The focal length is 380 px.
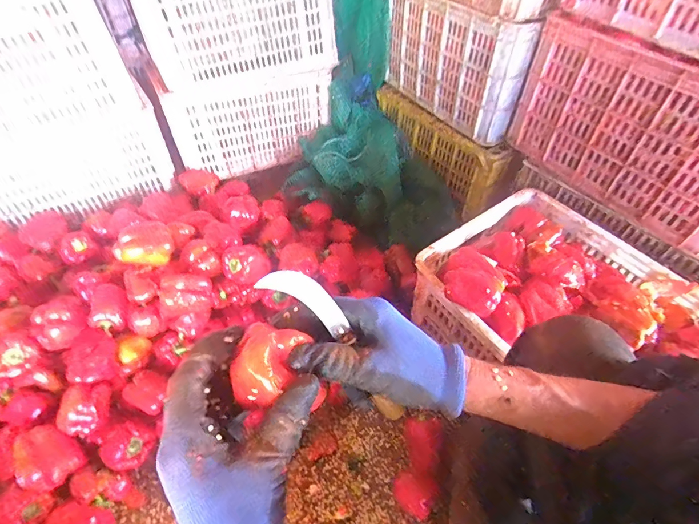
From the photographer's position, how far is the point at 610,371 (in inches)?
14.64

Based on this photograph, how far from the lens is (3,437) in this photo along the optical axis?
734mm

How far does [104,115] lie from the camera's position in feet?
3.25

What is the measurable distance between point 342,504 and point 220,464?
1.981 ft

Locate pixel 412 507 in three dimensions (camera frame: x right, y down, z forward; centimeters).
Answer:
(11.7, 46.0, 71.5)

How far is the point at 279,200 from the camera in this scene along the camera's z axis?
1.24 m

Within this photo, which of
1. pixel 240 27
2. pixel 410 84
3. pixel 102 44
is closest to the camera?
pixel 102 44

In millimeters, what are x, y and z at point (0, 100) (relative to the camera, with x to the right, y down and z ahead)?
(-789, -366, 864)

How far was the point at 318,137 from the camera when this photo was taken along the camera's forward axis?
1.33 meters

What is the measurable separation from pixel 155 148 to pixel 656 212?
126.9 centimetres

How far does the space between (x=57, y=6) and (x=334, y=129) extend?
75.8cm

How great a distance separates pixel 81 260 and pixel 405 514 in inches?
36.94

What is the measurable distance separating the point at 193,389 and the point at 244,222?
757 mm

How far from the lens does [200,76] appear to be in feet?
3.63

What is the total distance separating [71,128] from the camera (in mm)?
983

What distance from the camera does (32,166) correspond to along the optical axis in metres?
1.00

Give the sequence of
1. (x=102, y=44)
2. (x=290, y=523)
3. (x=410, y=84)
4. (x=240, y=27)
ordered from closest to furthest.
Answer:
(x=290, y=523)
(x=102, y=44)
(x=240, y=27)
(x=410, y=84)

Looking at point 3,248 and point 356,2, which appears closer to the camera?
point 3,248

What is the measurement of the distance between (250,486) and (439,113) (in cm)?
113.9

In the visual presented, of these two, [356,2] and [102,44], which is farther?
[356,2]

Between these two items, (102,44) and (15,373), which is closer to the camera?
(15,373)

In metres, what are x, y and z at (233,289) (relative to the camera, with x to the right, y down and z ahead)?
(-0.264, 0.062, 0.871)

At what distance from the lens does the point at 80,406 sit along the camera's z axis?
0.71 m
